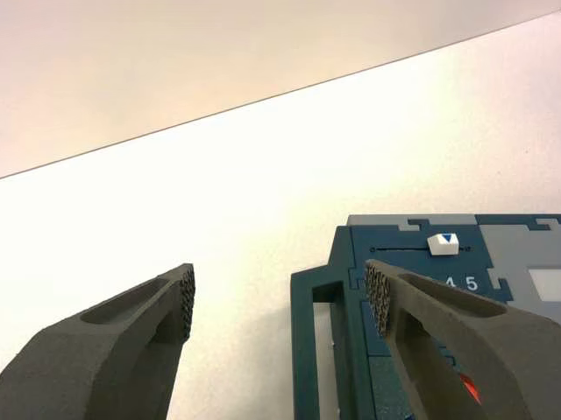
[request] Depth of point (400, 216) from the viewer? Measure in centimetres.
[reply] approximately 30.7 cm
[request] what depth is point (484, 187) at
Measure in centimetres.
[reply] approximately 43.4 cm
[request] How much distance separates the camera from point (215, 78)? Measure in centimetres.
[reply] approximately 45.0 cm
